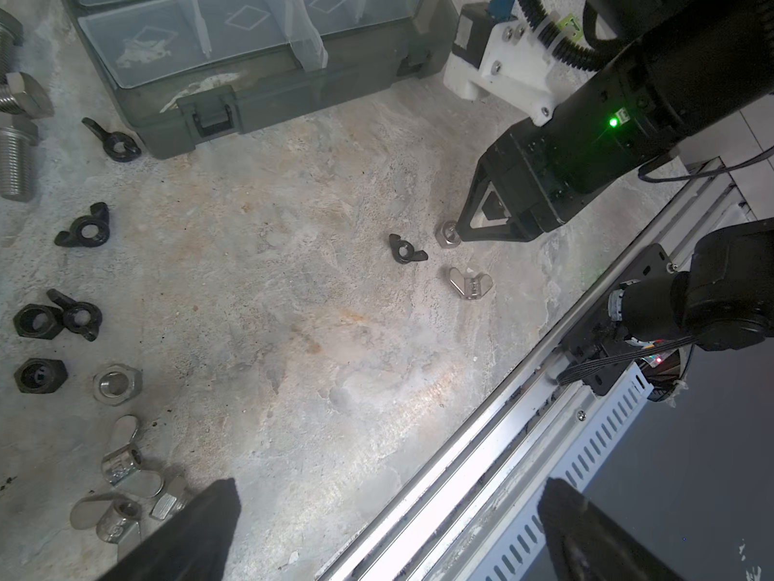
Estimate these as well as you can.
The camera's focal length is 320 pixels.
**Turn the image upside down: which of the black hex nut at pixel 42,374 or the screw at pixel 16,98 would now appear higher?**
The black hex nut.

**If you covered the right half of this photo with your hand, would most of the screw at pixel 16,98 still be visible?**
Yes.

**To look directly at the screw at pixel 16,98, should a person sharing the camera's viewpoint turn left or right?**
Left.

**With a dark bar growing down from the image's top, would the screw at pixel 16,98 stay uncovered longer than the black hex nut at pixel 42,374?**
No.

